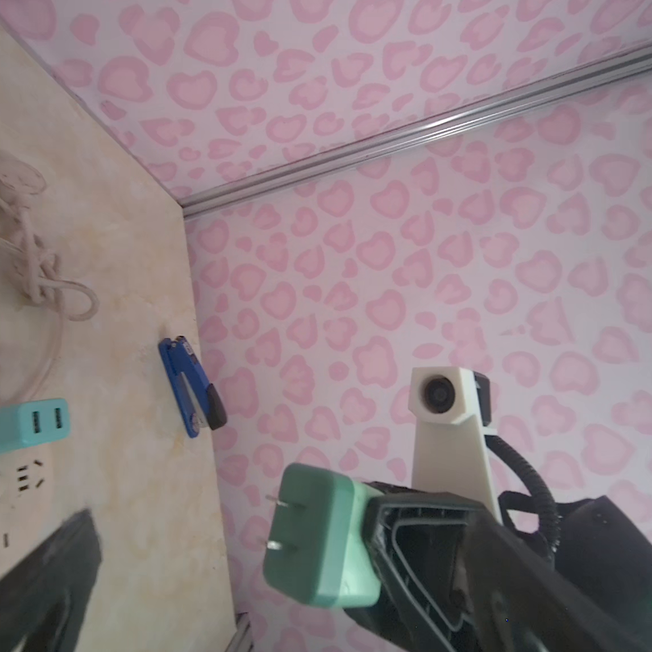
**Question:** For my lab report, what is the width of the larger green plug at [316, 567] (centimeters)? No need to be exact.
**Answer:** about 4 centimeters

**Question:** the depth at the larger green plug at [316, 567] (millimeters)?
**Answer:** about 130 millimeters

